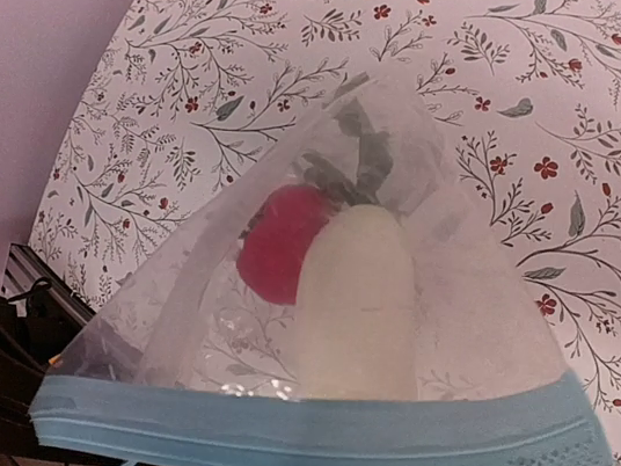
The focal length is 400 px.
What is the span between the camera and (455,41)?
282 mm

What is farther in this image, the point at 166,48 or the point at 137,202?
the point at 166,48

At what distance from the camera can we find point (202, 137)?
0.36 metres

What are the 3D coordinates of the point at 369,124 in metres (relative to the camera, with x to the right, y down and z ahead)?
(0.045, -0.084, 0.297)

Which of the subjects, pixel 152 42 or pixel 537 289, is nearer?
pixel 537 289

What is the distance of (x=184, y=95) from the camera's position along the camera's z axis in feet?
1.26

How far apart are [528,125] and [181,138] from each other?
1.037 ft

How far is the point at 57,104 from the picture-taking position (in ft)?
1.59

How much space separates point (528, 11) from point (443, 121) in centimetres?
13.3

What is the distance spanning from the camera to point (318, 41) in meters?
0.33

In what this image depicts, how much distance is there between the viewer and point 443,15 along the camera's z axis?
0.949 ft

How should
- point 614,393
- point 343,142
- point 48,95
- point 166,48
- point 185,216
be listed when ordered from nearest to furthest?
point 614,393, point 343,142, point 185,216, point 166,48, point 48,95

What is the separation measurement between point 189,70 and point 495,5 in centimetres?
31.3

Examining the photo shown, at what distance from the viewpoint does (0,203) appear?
45.3 cm

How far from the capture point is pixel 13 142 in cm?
44.2

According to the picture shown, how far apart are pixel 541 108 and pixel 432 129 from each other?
0.285 feet

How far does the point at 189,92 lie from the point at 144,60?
4.41 inches

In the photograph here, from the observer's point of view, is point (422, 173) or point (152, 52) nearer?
point (422, 173)

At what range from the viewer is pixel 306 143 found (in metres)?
0.31

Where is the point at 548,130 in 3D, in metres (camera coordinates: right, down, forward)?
(0.173, -0.074, 0.244)

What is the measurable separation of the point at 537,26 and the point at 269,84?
243 mm

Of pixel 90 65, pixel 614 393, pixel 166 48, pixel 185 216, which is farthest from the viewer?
pixel 90 65

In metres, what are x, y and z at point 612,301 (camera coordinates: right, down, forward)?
(0.203, 0.049, 0.210)
